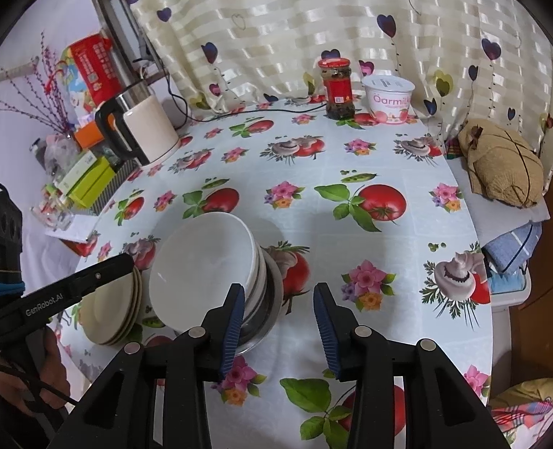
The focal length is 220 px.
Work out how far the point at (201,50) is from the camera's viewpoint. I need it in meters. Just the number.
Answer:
0.447
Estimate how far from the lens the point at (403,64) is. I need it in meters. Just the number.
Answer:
0.362
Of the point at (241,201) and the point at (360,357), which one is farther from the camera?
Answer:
point at (241,201)
